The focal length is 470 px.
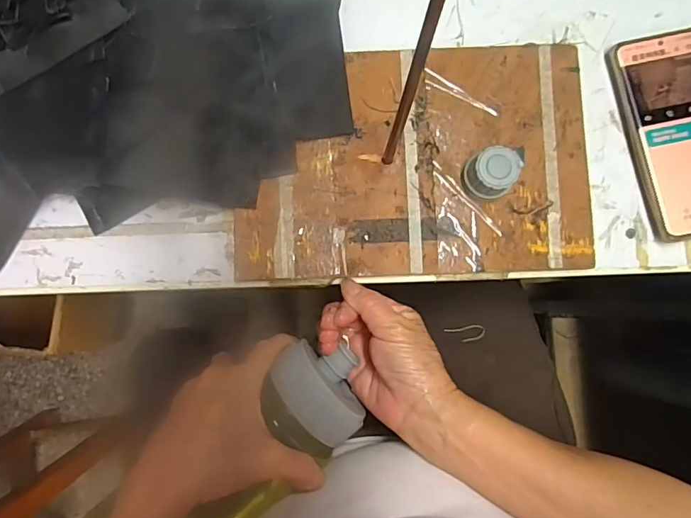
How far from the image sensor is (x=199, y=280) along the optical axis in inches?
14.09

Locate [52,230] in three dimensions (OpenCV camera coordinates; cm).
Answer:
(-23.2, -2.2, 35.5)

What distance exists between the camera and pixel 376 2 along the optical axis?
1.268 feet

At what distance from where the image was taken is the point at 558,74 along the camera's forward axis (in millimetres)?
378

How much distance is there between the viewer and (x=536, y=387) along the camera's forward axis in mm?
405

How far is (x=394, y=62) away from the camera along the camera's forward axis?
1.223 feet

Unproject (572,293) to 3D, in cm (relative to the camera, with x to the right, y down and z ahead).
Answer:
(44.1, 6.7, 94.1)

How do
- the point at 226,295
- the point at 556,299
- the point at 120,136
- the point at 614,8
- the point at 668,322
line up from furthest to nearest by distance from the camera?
the point at 226,295 → the point at 556,299 → the point at 668,322 → the point at 614,8 → the point at 120,136

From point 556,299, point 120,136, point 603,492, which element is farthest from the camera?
point 556,299

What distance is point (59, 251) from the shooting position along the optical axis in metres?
0.35

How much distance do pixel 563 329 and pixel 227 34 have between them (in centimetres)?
84.9

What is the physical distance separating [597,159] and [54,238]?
0.43 meters

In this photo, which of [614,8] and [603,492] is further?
[614,8]

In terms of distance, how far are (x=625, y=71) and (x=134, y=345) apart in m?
1.09

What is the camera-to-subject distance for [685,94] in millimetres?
377

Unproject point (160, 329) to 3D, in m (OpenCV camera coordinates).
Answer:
(-0.453, 0.173, 1.111)

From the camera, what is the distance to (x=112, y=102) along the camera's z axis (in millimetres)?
341

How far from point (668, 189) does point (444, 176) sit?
0.553ft

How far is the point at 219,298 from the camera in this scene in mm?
1118

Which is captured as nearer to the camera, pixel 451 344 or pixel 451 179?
pixel 451 179

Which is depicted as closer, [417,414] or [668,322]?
[417,414]

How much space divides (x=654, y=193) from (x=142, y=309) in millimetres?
1039

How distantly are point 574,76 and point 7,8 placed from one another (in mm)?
436
